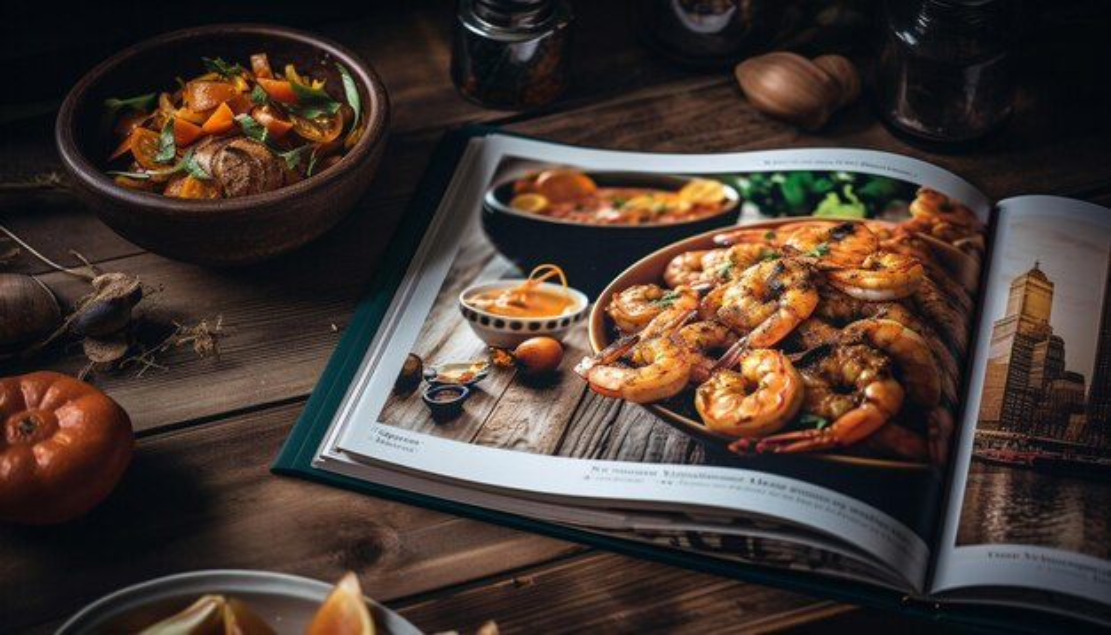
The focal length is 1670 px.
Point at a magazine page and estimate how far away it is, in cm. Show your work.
Position in the image: (653, 364)
Edges: (377, 337), (962, 337)
Size in pixels = 962 − 377 = 585 px
Actual size ≈ 25.3 cm
Depth = focal length × actual size / size in pixels = 1670 × 25.3 / 585 = 72.2 cm
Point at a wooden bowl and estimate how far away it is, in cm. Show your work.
Position in the image: (219, 217)
Edges: (59, 149), (382, 149)
Size in pixels = 382 − 59 = 323 px
Actual size ≈ 14.1 cm
Depth = focal length × actual size / size in pixels = 1670 × 14.1 / 323 = 72.9 cm
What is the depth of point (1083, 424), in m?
0.70
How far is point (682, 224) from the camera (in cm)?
78.3
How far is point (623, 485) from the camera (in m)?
0.67
